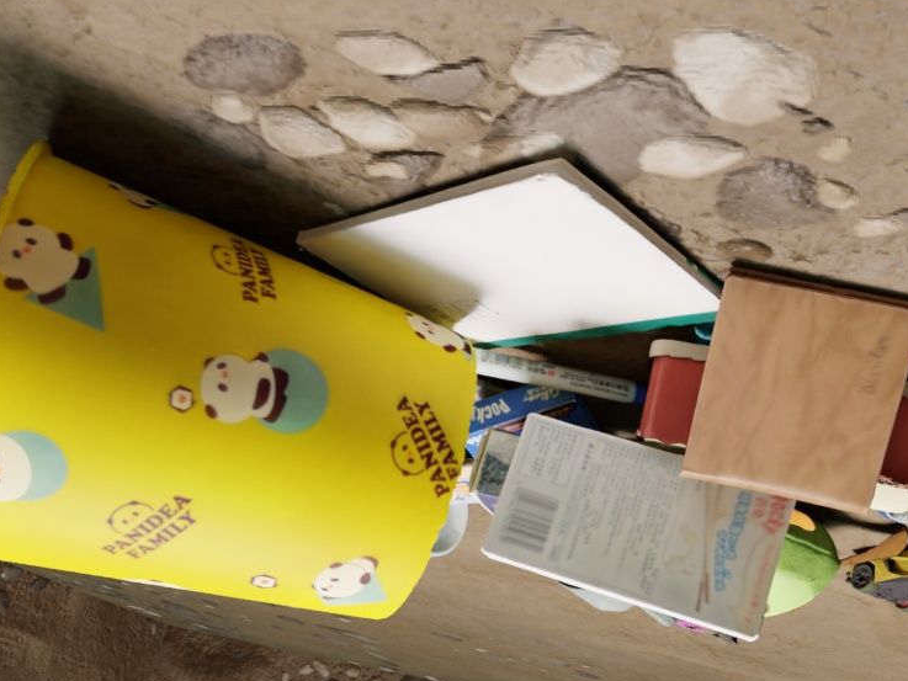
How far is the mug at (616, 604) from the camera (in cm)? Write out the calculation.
Edges: (562, 586), (676, 623)
Real size ≈ 11.0 cm
Apparent size = sqrt((676 - 562)^2 + (623 - 586)^2) = 120 px
Focal length ≈ 1130 px
Depth = focal length * real size / apparent size = 1130 * 11.0 / 120 = 103.6 cm
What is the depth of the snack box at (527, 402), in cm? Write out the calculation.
Edges: (466, 443), (593, 416)
Real size ≈ 9.4 cm
Apparent size = sqrt((593 - 466)^2 + (443 - 416)^2) = 130 px
Depth = focal length * real size / apparent size = 1130 * 9.4 / 130 = 81.7 cm
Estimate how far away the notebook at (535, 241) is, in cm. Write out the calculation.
Edges: (297, 238), (720, 294)
Real size ≈ 23.4 cm
Apparent size = sqrt((720 - 297)^2 + (294 - 238)^2) = 427 px
Depth = focal length * real size / apparent size = 1130 * 23.4 / 427 = 61.9 cm
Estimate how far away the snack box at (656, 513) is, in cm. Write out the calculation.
Edges: (482, 456), (781, 551)
Real size ≈ 17.3 cm
Apparent size = sqrt((781 - 482)^2 + (551 - 456)^2) = 314 px
Depth = focal length * real size / apparent size = 1130 * 17.3 / 314 = 62.3 cm
